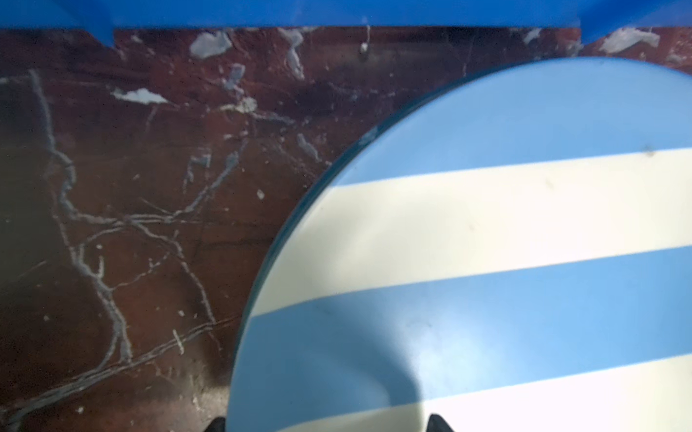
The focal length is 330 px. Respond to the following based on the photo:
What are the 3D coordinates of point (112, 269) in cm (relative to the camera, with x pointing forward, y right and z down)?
(10.8, -8.1, 1.7)

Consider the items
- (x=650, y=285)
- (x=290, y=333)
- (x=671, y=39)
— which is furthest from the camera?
(x=671, y=39)

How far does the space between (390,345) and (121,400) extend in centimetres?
10.1

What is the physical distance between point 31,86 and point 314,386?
0.401 feet

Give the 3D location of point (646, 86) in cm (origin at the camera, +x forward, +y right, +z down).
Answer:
(9.3, 7.8, -3.1)

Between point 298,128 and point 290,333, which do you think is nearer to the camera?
point 290,333

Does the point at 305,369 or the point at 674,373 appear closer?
the point at 305,369

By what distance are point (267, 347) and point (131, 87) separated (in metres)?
0.090

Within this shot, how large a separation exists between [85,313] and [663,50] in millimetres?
237

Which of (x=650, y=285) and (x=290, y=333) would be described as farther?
(x=650, y=285)

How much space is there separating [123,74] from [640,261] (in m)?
0.169

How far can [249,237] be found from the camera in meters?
0.116

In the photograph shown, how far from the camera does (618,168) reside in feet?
0.317

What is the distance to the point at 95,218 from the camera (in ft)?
0.347

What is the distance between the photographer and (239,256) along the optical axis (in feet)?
0.380

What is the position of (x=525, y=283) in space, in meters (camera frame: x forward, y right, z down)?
(0.096, 0.051, 0.019)

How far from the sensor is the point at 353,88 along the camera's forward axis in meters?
0.120

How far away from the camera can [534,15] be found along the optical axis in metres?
0.112

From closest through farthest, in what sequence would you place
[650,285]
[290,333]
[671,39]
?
[290,333]
[650,285]
[671,39]

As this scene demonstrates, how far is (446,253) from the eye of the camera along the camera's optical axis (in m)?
0.090

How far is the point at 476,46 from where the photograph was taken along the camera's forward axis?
12.8 centimetres

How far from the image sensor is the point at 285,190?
118mm

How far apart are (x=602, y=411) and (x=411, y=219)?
3.45 inches
